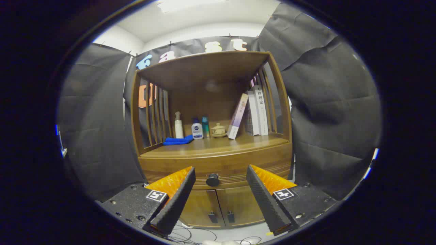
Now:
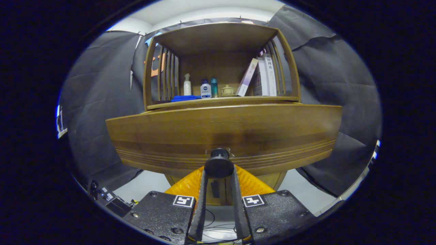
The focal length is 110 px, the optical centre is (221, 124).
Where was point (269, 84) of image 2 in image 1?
[260, 123]
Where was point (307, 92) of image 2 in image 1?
[299, 114]
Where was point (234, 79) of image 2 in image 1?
[225, 114]
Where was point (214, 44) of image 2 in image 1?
[202, 78]
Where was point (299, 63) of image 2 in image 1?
[291, 84]
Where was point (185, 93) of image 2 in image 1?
[177, 134]
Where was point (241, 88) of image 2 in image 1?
[231, 131]
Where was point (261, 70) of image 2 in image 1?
[252, 106]
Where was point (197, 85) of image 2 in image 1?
[188, 124]
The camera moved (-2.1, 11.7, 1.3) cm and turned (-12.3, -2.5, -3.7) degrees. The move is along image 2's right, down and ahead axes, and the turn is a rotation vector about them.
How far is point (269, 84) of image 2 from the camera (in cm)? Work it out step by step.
In image 1: (260, 123)
Lens distortion: too large to triangulate
Depth by eye ≈ 45.0 cm
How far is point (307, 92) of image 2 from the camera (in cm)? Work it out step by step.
In image 1: (299, 114)
Lens distortion: too large to triangulate
Depth by eye ≈ 70.5 cm
